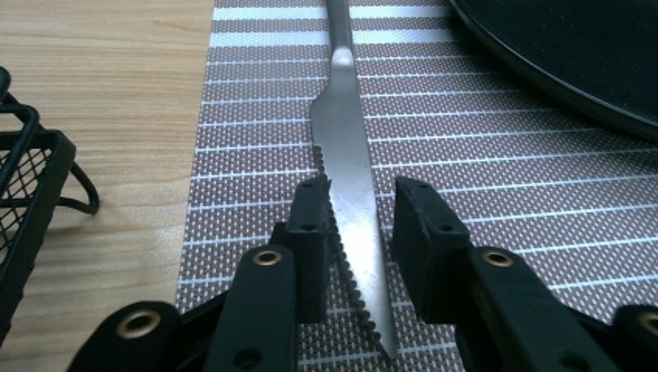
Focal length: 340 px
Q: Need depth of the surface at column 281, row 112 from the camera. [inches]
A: About 5.5 inches.
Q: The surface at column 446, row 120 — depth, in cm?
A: About 14.2 centimeters.
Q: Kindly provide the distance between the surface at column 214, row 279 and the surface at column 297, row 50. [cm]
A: About 11.3 centimeters.
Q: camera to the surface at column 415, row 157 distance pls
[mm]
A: About 131 millimeters.
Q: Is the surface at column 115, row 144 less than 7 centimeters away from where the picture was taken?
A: No.
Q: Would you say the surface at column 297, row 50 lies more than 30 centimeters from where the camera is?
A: No.
